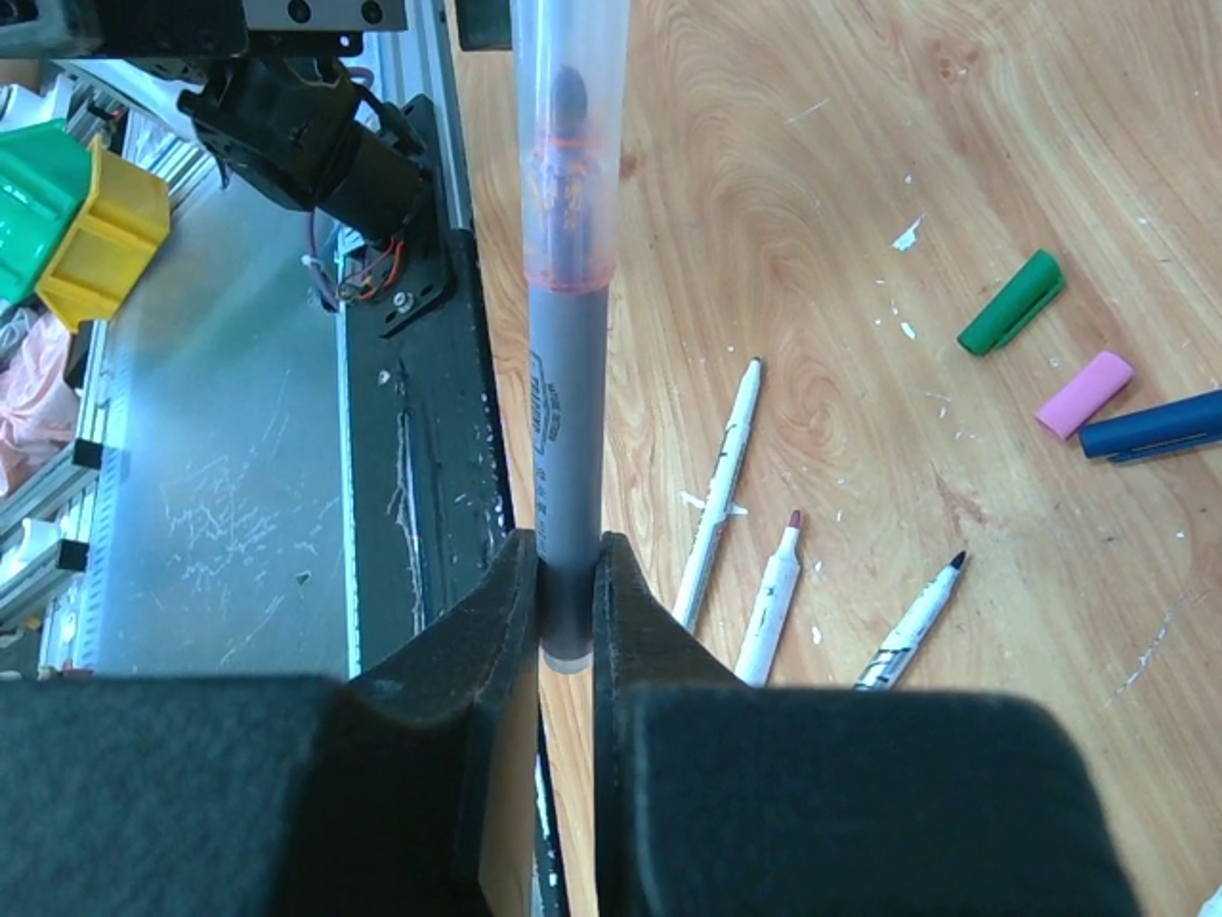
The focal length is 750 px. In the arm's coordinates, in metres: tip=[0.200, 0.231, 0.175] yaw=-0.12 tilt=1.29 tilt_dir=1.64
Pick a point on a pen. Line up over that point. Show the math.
Pen: at (902, 644)
Where the gripper would land: (832, 638)
Error right in the picture ≈ 0.027 m
Error up in the picture ≈ -0.005 m
Picture right, in the arm's axes = (cos(yaw), sin(yaw)) = (cos(-0.12), sin(-0.12)) = (0.993, -0.120)
Picture up, in the arm's axes = (-sin(yaw), cos(yaw)) = (0.120, 0.993)
Move = error right * picture right + error up * picture up = 0.027 * (0.993, -0.120) + (-0.005) * (0.120, 0.993) = (0.026, -0.008) m
Target = tip + move = (0.200, 0.231) + (0.026, -0.008) = (0.226, 0.223) m
Distance to move = sqrt(0.026^2 + (-0.008)^2) = 0.027 m
Lined up before the move (within 0.02 m)? 0.027 >= 0.02, so no
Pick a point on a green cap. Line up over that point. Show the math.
Green cap: at (1037, 285)
Where the gripper would land: (832, 638)
Error right in the picture ≈ 0.091 m
Error up in the picture ≈ 0.116 m
Picture right, in the arm's axes = (cos(yaw), sin(yaw)) = (cos(-0.12), sin(-0.12)) = (0.993, -0.120)
Picture up, in the arm's axes = (-sin(yaw), cos(yaw)) = (0.120, 0.993)
Move = error right * picture right + error up * picture up = 0.091 * (0.993, -0.120) + 0.116 * (0.120, 0.993) = (0.104, 0.104) m
Target = tip + move = (0.200, 0.231) + (0.104, 0.104) = (0.304, 0.335) m
Distance to move = sqrt(0.104^2 + 0.104^2) = 0.147 m
Lined up before the move (within 0.02 m)? 0.147 >= 0.02, so no
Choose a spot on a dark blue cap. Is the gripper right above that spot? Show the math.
Dark blue cap: at (1180, 425)
Where the gripper would land: (832, 638)
Error right in the picture ≈ 0.118 m
Error up in the picture ≈ 0.055 m
Picture right, in the arm's axes = (cos(yaw), sin(yaw)) = (cos(-0.12), sin(-0.12)) = (0.993, -0.120)
Picture up, in the arm's axes = (-sin(yaw), cos(yaw)) = (0.120, 0.993)
Move = error right * picture right + error up * picture up = 0.118 * (0.993, -0.120) + 0.055 * (0.120, 0.993) = (0.124, 0.040) m
Target = tip + move = (0.200, 0.231) + (0.124, 0.040) = (0.324, 0.271) m
Distance to move = sqrt(0.124^2 + 0.040^2) = 0.130 m
Lined up (within 0.02 m)? 0.130 >= 0.02, so no
